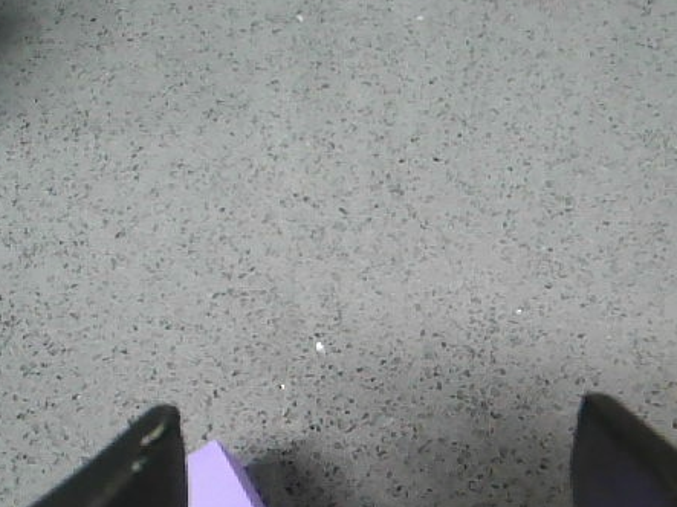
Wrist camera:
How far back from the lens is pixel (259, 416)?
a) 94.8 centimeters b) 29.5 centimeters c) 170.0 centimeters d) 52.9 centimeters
b) 29.5 centimeters

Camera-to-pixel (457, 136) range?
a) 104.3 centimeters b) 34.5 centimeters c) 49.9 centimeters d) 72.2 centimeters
b) 34.5 centimeters

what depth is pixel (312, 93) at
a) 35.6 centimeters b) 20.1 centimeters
a) 35.6 centimeters

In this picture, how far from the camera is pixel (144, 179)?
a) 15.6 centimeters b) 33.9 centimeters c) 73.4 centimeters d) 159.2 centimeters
b) 33.9 centimeters

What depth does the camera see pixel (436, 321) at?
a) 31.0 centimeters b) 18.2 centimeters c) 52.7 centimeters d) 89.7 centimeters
a) 31.0 centimeters

